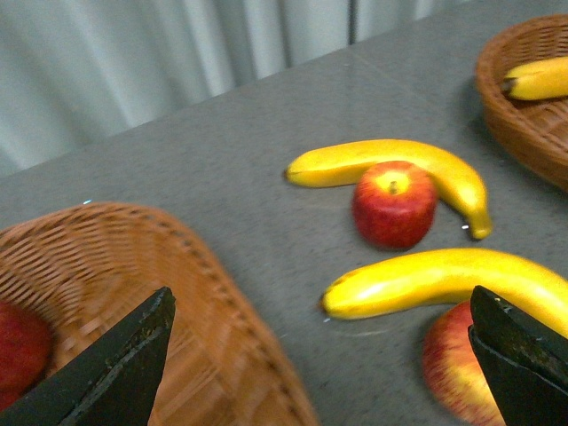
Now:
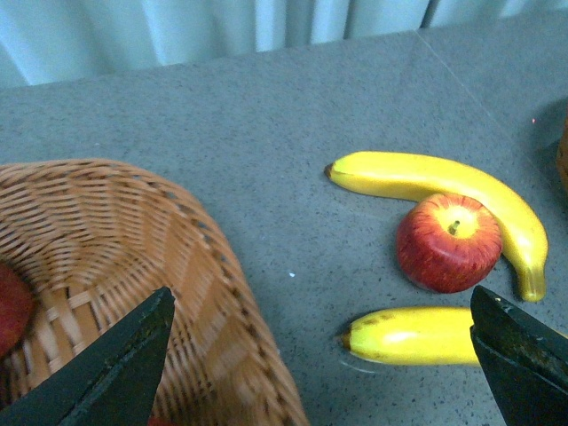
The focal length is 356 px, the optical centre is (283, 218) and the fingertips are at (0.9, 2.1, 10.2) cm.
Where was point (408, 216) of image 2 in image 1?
[355, 190]
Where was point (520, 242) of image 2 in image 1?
[462, 191]
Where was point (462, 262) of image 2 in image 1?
[403, 212]
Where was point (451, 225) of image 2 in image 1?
[390, 186]
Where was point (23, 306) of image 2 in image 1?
[42, 339]
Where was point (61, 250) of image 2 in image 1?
[69, 291]
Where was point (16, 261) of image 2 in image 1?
[32, 308]
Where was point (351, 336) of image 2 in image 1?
[326, 299]
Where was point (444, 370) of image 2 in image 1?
[416, 312]
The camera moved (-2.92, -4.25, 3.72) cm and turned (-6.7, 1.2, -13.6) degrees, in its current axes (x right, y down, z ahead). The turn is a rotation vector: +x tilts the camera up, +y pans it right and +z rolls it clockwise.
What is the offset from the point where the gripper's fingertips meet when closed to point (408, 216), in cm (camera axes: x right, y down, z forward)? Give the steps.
In image 1: (355, 190)
Lens distortion: small
Without the rotation = (355, 190) rotated by (6.7, -1.2, 13.6) degrees = (358, 165)
Parallax in y = 165 − 216 = -51 px
Pixels from centre = 165 − 218 = -53 px
Depth = (focal length × move down − pixels from centre × move ahead) / parallax = (356 × (-4.25) − (-53) × 3.72) / (-51) = (-1513 − (-197.16)) / (-51) = -1315.84 / (-51) = 25.8 cm
Right of the camera = (x − centre x) × depth / focal length = (408 − 283) × 25.8 / 356 = 9.1 cm
Down from the camera = (y − centre y) × depth / focal length = (216 − 218) × 25.8 / 356 = -0.1 cm
Offset = (right, down, depth) − fingertips = (9.1, -0.1, 25.8) − (0.9, 2.1, 10.2) = (8.2, -2.2, 15.6) cm
Would the fingertips close on that exact spot? no
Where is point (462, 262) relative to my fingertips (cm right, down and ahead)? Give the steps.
In image 1: (403, 212)
Lens distortion: small
Without the rotation = (403, 212) rotated by (6.7, -1.2, 13.6) degrees = (398, 198)
Parallax in x = 398 − 462 = -64 px
Pixels from centre = 398 − 283 = 115 px
Depth = (focal length × move right − pixels from centre × move ahead) / parallax = (356 × (-2.92) − 115 × 3.72) / (-64) = (-1039.52 − 427.8) / (-64) = -1467.32 / (-64) = 22.9 cm
Right of the camera = (x − centre x) × depth / focal length = (462 − 283) × 22.9 / 356 = 11.5 cm
Down from the camera = (y − centre y) × depth / focal length = (262 − 218) × 22.9 / 356 = 2.8 cm
Offset = (right, down, depth) − fingertips = (11.5, 2.8, 22.9) − (0.9, 2.1, 10.2) = (10.6, 0.7, 12.7) cm
Would the fingertips close on that exact spot? no
